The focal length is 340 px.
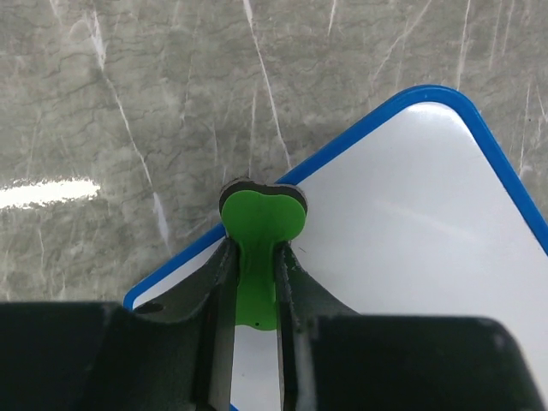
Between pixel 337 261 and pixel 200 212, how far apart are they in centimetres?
10.2

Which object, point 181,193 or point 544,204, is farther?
point 544,204

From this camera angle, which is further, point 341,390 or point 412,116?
point 412,116

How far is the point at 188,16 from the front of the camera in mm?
212

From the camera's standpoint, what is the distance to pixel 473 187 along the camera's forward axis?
0.143 meters

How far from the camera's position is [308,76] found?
0.821 feet

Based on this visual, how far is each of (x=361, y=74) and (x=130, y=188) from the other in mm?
197

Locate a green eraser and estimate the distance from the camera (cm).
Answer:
[259,232], 13.9 cm

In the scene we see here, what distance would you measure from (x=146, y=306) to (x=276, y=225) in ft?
0.227

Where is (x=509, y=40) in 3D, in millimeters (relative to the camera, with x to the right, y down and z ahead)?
(244, -172, 341)

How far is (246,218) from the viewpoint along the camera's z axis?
13.6 cm

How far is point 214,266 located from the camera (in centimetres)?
10.8

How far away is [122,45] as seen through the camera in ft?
0.651

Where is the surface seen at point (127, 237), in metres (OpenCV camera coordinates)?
(-0.091, 0.019, 0.208)

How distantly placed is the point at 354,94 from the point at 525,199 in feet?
0.523

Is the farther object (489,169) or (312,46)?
(312,46)

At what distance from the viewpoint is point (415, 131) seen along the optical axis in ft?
0.441

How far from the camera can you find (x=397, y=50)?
0.926ft
